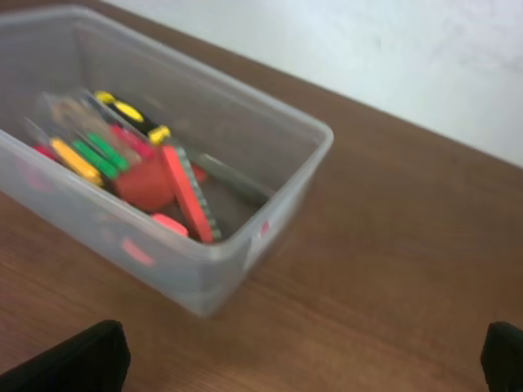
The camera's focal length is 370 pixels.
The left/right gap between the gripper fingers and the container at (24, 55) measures 28cm to the left.
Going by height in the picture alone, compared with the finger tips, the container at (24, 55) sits higher.
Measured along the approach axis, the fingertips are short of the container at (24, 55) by 31cm.
